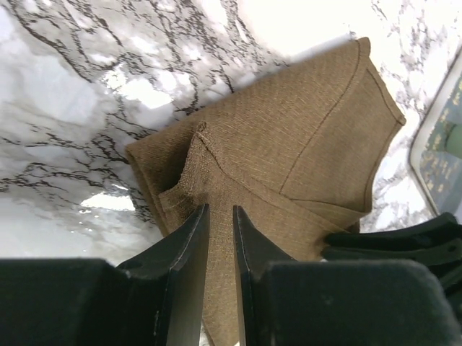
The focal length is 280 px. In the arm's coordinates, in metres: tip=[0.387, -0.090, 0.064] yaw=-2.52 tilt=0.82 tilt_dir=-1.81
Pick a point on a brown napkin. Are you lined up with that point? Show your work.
Brown napkin: at (291, 149)
Spot straight below the gripper: (189, 192)
Gap right in the image ≈ 0.101 m
Gap up in the image ≈ 0.007 m
Image right, in the arm's axes = (cos(yaw), sin(yaw)) = (cos(-2.52), sin(-2.52)) = (-0.813, -0.582)
Image up, in the arm's axes = (-sin(yaw), cos(yaw)) = (0.582, -0.813)
Move = gap right × image right + gap up × image up = 0.101 × (-0.813, -0.582) + 0.007 × (0.582, -0.813) = (-0.078, -0.064) m
Target = tip + move = (0.387, -0.090) + (-0.078, -0.064) = (0.309, -0.154) m
Length of the move = √((-0.078)² + (-0.064)²) = 0.101 m
Lined up (within 0.02 m)? 0.101 ≥ 0.02, so no
